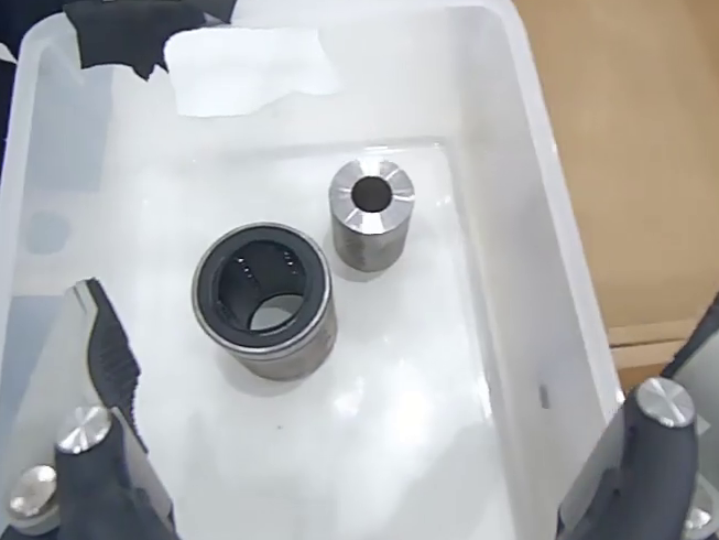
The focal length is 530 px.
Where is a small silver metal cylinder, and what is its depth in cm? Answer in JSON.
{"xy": [368, 196], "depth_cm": 24.0}
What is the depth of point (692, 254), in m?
0.280
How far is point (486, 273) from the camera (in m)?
0.266
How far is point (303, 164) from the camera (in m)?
0.289
